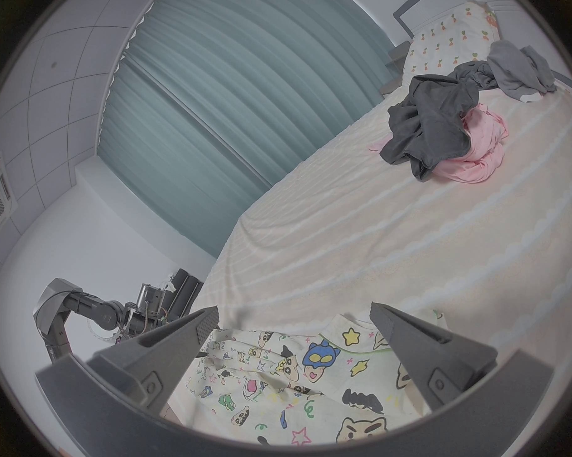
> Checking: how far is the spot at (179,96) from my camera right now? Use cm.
The depth is 108.7 cm.
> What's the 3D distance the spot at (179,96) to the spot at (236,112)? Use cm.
approx 64.0 cm
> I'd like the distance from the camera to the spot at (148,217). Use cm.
Around 196.0 cm.
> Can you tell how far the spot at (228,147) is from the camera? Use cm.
I'd say 140.6 cm.
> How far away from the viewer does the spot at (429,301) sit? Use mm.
Estimated at 137 mm.
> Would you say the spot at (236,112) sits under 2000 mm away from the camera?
Yes
